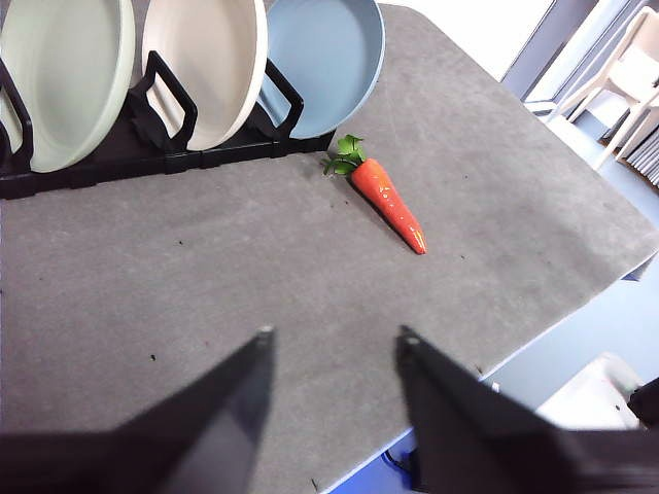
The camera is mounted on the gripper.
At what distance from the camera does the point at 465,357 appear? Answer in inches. Around 19.4 inches.
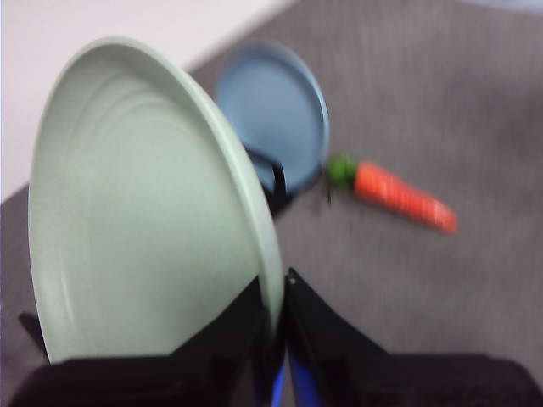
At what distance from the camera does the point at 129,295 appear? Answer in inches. Around 7.4 inches.
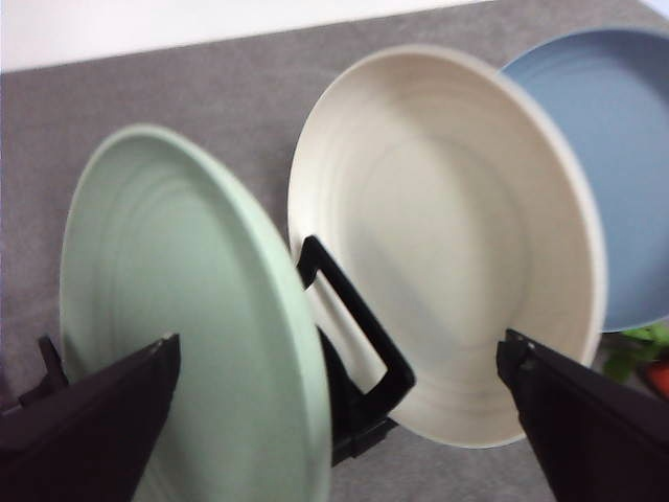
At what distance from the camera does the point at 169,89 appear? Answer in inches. Around 19.1 inches.
